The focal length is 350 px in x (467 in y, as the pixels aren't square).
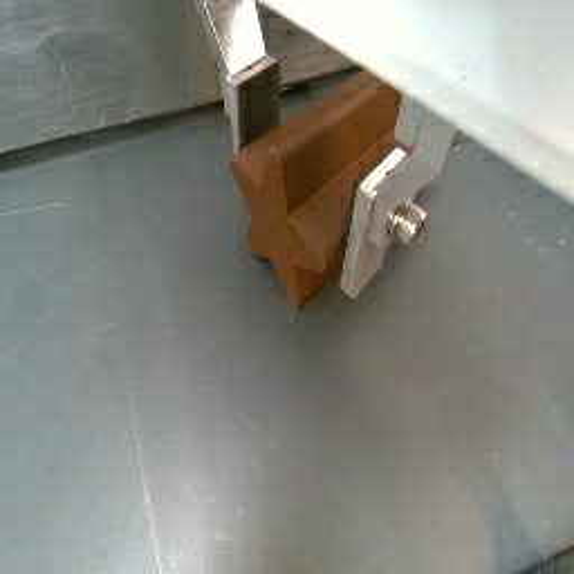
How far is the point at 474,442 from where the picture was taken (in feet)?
0.419

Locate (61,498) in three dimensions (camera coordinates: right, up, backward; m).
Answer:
(-0.071, -0.051, -0.114)

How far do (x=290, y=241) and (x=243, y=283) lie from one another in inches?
1.25

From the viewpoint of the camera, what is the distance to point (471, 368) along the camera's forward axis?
0.464 ft

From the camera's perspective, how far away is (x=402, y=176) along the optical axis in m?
0.105

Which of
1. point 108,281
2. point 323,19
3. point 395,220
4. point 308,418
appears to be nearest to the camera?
point 323,19

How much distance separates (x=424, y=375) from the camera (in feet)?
0.456

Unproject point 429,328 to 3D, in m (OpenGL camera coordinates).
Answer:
(0.064, -0.012, -0.149)

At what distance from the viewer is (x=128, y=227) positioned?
0.549ft

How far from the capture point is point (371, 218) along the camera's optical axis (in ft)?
0.355

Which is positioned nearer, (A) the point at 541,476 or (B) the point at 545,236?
(A) the point at 541,476

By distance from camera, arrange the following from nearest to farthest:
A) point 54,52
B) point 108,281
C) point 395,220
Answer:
1. point 395,220
2. point 108,281
3. point 54,52

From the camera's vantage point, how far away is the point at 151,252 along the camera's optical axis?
16.1 centimetres

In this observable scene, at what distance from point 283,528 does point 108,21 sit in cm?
19.7

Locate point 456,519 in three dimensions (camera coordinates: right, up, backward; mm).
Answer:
(59, -57, -116)

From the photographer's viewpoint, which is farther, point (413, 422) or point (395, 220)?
point (413, 422)

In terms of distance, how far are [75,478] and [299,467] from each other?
2.97 inches

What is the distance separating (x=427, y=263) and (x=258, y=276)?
0.260 feet

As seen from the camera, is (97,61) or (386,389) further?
(97,61)

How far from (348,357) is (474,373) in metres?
0.051

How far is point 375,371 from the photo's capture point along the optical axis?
139mm

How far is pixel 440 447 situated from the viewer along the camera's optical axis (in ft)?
0.415
